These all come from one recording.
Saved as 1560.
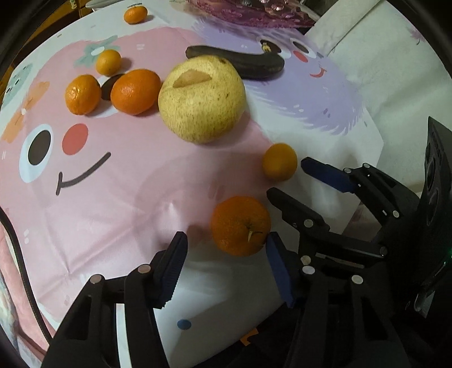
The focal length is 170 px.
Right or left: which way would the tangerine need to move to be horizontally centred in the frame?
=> Right
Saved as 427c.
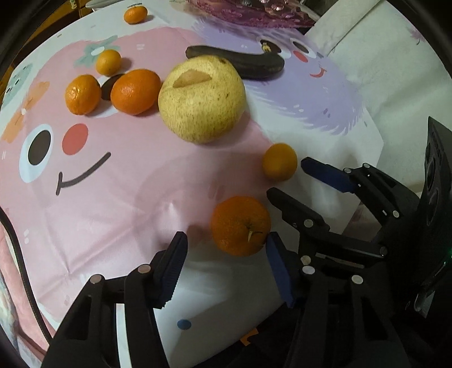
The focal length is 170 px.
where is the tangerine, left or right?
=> Left
